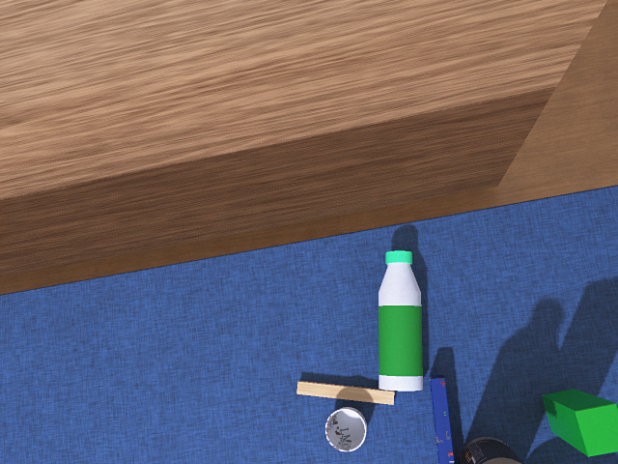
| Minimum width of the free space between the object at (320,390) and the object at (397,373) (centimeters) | 0.4 |
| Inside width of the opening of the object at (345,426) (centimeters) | 4.2 |
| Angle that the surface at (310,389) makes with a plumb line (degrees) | 89 |
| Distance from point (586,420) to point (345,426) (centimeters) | 26.4 |
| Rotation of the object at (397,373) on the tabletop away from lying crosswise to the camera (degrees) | 89 |
